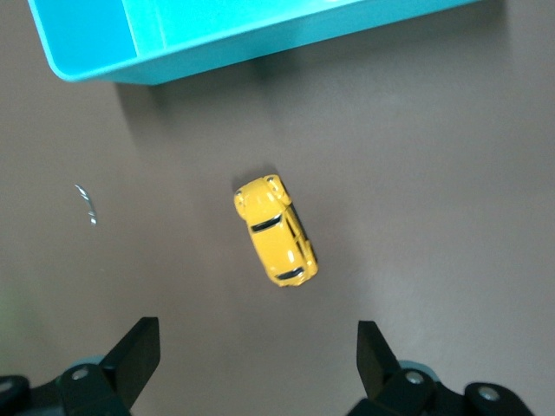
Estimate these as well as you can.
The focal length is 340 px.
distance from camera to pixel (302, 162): 0.307 m.
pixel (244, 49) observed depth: 0.242 m.
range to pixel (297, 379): 0.362 m.
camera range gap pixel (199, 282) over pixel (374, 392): 0.230 m.
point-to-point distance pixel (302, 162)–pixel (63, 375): 0.241 m.
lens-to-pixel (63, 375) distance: 0.104 m.
